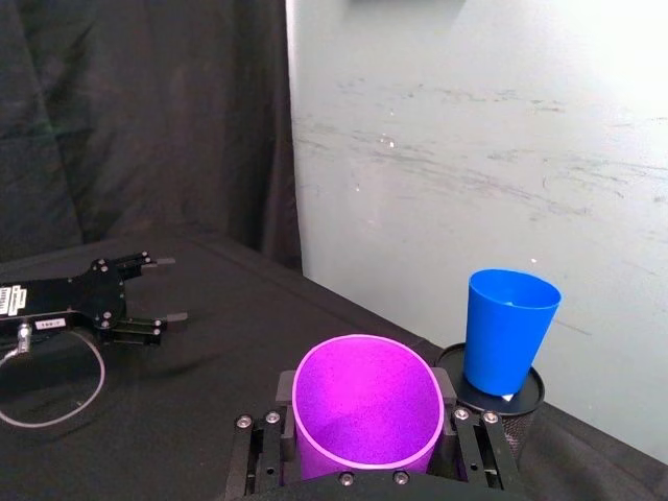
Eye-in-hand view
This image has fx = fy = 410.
**What's the distance to the cup at 365,402 from the camera position?**
6.6 inches

**please estimate depth for the point at 222,306**
23.0 inches

**Please verify whether the lens is less than 20 inches from the point at 193,133.**
No

**What's the camera depth reading for the point at 126,486?**
12.9 inches

**From where this photo was taken, how far away is the point at 106,117?**
28.8 inches

